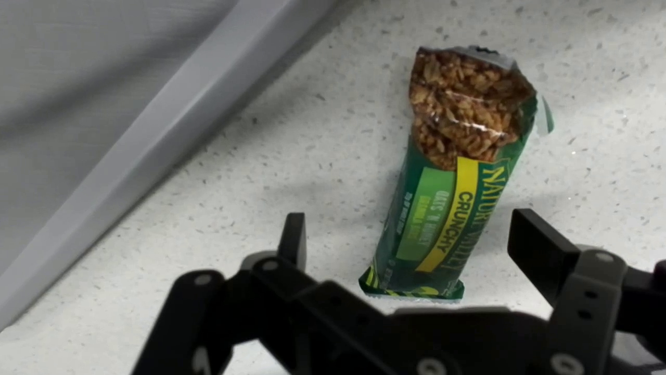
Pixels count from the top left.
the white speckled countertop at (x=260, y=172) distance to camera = 0.176 meters
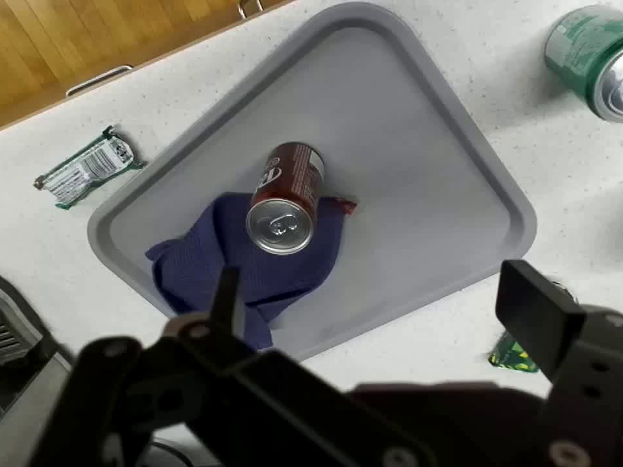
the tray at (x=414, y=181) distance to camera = 0.457 meters
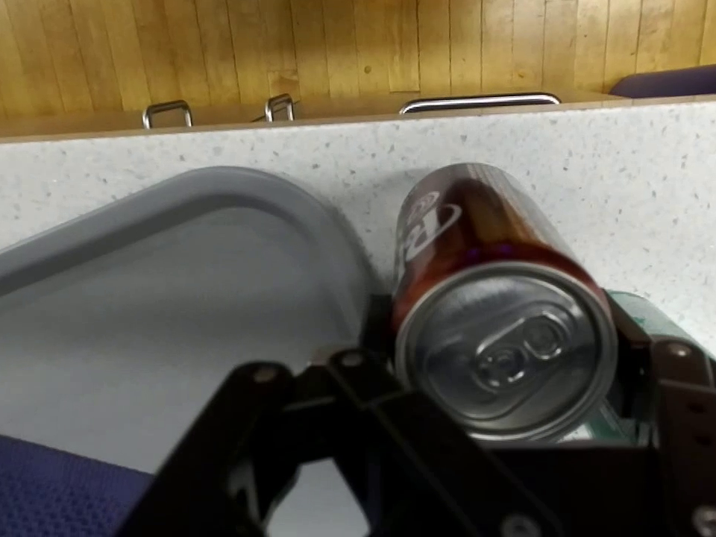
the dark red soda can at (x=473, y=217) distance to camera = 0.154 meters
